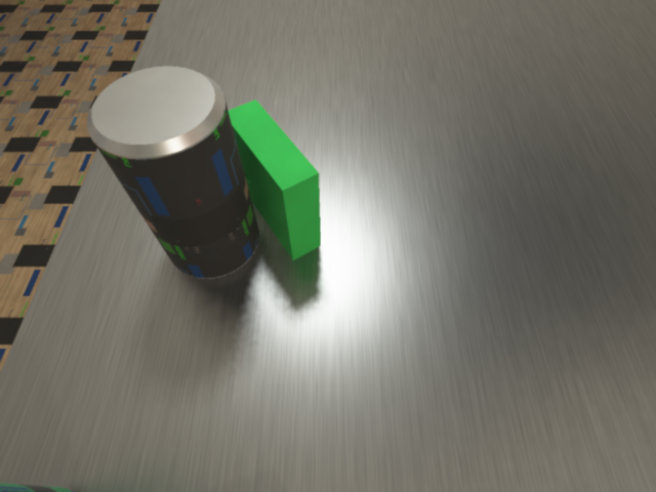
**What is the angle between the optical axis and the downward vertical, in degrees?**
approximately 33°

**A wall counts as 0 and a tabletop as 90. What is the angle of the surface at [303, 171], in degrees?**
approximately 90°

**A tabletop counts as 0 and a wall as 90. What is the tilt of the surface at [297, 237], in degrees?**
approximately 90°

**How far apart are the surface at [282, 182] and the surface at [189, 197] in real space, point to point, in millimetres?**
approximately 51mm

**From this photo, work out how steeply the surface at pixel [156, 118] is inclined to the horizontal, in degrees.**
approximately 0°

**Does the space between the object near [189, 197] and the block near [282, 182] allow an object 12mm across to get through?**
nope

